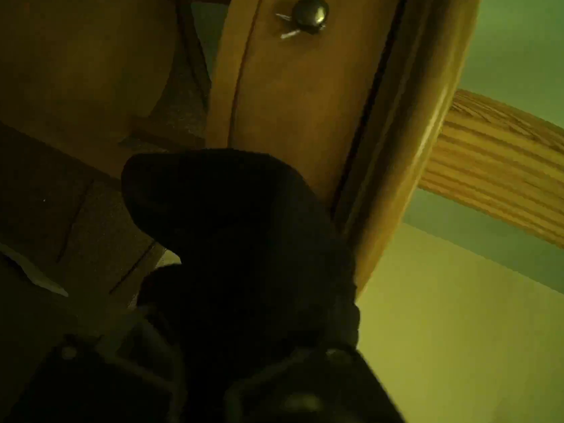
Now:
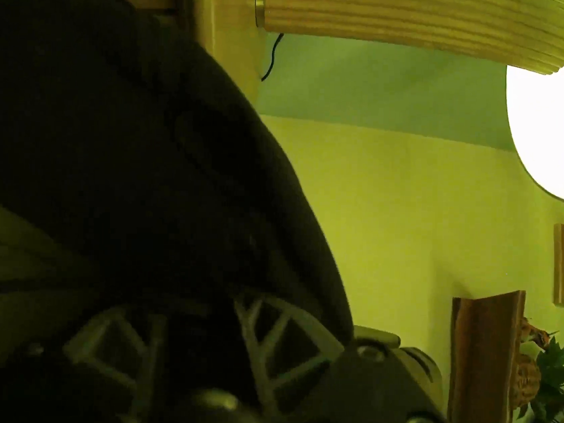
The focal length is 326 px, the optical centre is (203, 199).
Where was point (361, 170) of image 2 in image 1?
[455, 300]
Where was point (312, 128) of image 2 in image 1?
[414, 237]
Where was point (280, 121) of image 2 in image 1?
hidden
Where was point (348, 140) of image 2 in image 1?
[450, 262]
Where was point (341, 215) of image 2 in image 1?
[419, 345]
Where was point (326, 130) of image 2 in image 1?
[429, 244]
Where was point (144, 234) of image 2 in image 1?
out of view
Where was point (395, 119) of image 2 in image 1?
[505, 254]
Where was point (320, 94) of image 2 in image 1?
[434, 207]
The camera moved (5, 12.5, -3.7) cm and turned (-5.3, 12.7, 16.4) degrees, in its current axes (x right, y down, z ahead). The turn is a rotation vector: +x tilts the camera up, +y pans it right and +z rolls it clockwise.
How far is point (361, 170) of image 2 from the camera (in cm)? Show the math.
In image 1: (455, 300)
Lens distortion: too large to triangulate
Depth ≈ 115.5 cm
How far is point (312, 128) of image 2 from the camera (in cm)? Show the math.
In image 1: (414, 237)
Lens distortion: too large to triangulate
Depth ≈ 124.4 cm
